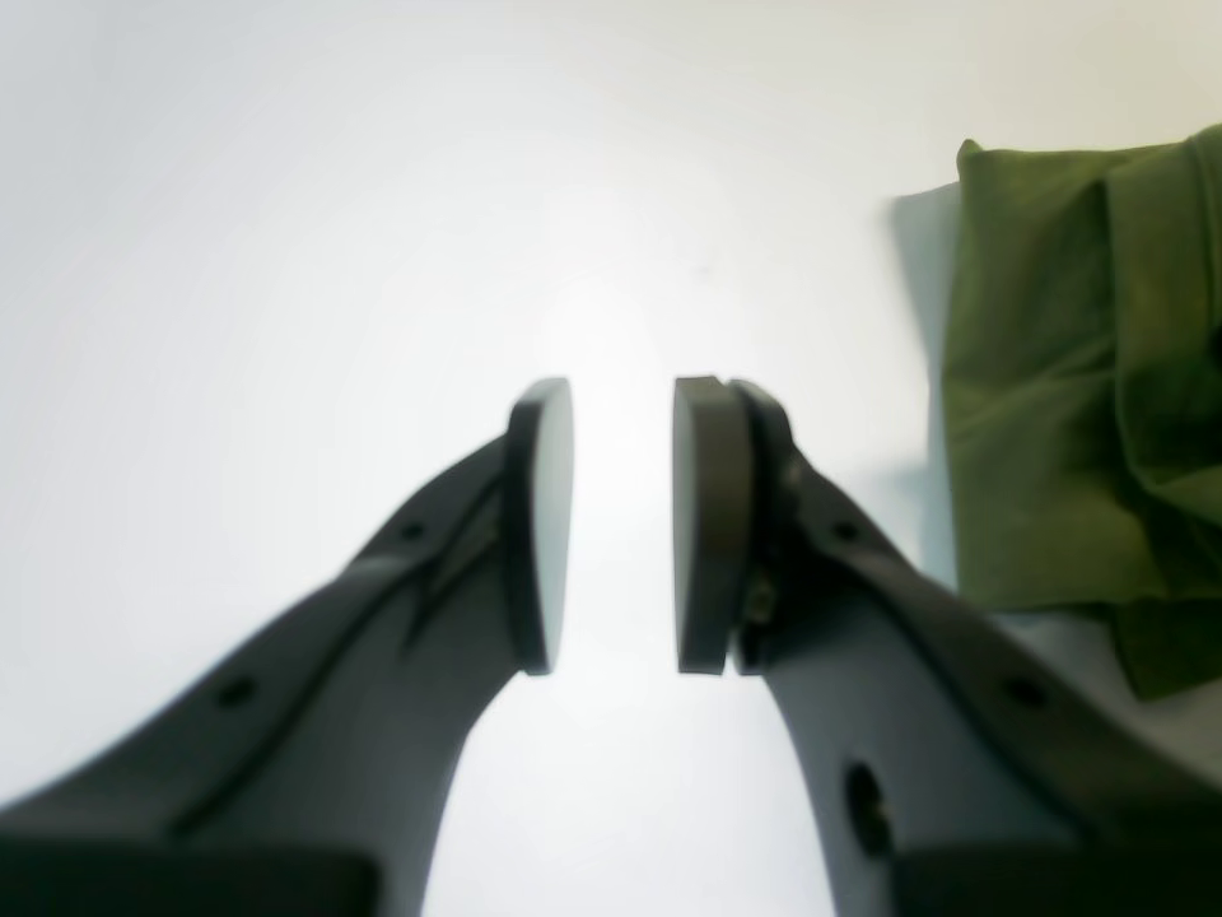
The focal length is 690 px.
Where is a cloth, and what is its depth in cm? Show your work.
Location: (1127, 456)
Edges: (1191, 138), (1191, 685)
Size in the image = 685 − 138 = 547 px
Actual size ≈ 15.1 cm
Distance = focal length × actual size / size in the image = 690 × 15.1 / 547 = 19.0 cm
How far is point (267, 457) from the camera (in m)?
0.266
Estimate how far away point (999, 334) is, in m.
0.215
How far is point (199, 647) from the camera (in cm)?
24.9
